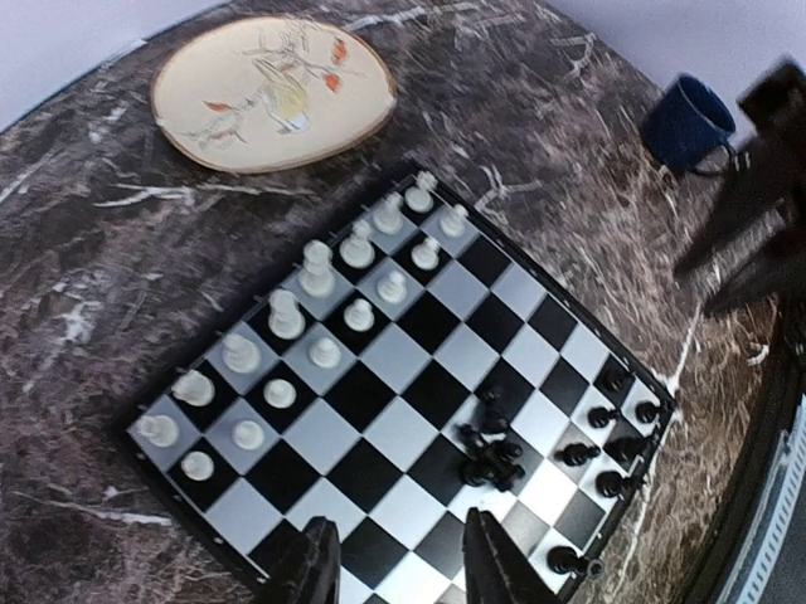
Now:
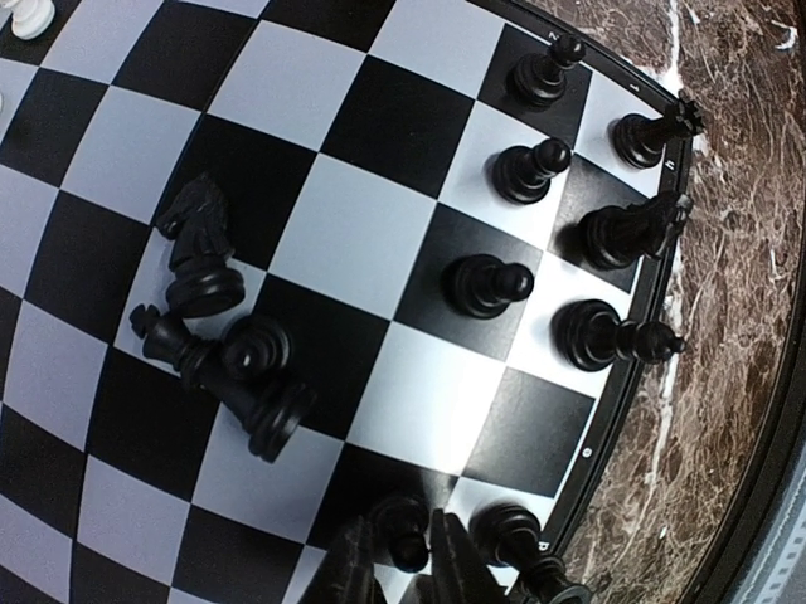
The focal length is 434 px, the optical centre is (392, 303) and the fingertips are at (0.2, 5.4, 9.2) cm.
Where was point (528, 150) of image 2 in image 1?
[605, 408]
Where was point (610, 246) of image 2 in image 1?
[625, 451]
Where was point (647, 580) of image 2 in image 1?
out of view
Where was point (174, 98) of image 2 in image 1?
[492, 346]
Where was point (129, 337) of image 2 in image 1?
[449, 432]
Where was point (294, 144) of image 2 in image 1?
[529, 382]
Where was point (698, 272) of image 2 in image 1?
[662, 477]
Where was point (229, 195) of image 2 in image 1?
[505, 394]
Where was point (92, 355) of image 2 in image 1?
[428, 432]
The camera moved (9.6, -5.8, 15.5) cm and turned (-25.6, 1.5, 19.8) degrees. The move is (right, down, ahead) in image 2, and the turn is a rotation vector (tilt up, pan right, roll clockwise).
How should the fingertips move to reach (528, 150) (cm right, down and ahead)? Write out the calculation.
Same point in image 1: (605, 408)
Lens distortion: too large to triangulate
Depth by eye ≈ 9.8 cm
Right of the camera ≈ 3.3 cm
Down from the camera ≈ -3.7 cm
From the fingertips = (right, down, depth) - fingertips = (3.3, -3.7, 9.8) - (0.2, 5.4, 9.2) = (3.1, -9.1, 0.6) cm
If I closed now, would that point be between the fingertips? no
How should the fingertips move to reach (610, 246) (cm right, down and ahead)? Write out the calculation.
Same point in image 1: (625, 451)
Lens distortion: too large to triangulate
Depth by eye ≈ 10.3 cm
Right of the camera ≈ 5.7 cm
Down from the camera ≈ -1.5 cm
From the fingertips = (right, down, depth) - fingertips = (5.7, -1.5, 10.3) - (0.2, 5.4, 9.2) = (5.5, -6.9, 1.1) cm
If I closed now, would that point be between the fingertips? no
